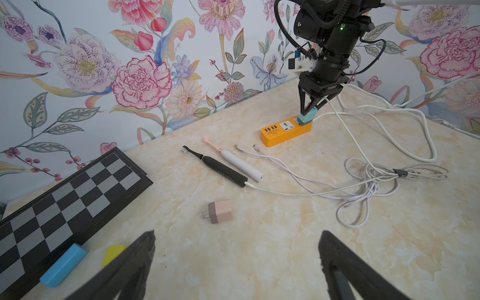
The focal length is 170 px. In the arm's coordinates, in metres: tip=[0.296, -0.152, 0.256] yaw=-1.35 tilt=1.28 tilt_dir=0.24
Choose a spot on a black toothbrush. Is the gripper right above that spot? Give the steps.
Black toothbrush: pixel (210, 161)
Where the gripper would land: below the image
Gap right in the image ≈ -0.085 m
Gap up in the image ≈ 0.256 m
Image right, in the arm's axes = (cos(yaw), sin(yaw)) = (cos(-1.35), sin(-1.35)) = (0.219, -0.976)
Image up, in the arm's axes = (-sin(yaw), cos(yaw)) = (0.976, 0.219)
Move = gap right × image right + gap up × image up = -0.085 × (0.219, -0.976) + 0.256 × (0.976, 0.219) = (0.231, 0.139) m
Target = tip + move = (0.296, -0.152) + (0.231, 0.139) = (0.527, -0.013) m
Distance to move = √(0.231² + 0.139²) = 0.270 m
Lined up (within 0.02 m)? 0.270 ≥ 0.02, so no
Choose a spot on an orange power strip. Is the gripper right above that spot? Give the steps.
Orange power strip: pixel (282, 131)
Where the gripper would land: below the image
Gap right in the image ≈ 0.114 m
Gap up in the image ≈ 0.341 m
Image right, in the arm's axes = (cos(yaw), sin(yaw)) = (cos(-1.35), sin(-1.35)) = (0.219, -0.976)
Image up, in the arm's axes = (-sin(yaw), cos(yaw)) = (0.976, 0.219)
Move = gap right × image right + gap up × image up = 0.114 × (0.219, -0.976) + 0.341 × (0.976, 0.219) = (0.358, -0.037) m
Target = tip + move = (0.296, -0.152) + (0.358, -0.037) = (0.654, -0.189) m
Distance to move = √(0.358² + (-0.037)²) = 0.360 m
Lined up (within 0.02 m)? 0.360 ≥ 0.02, so no
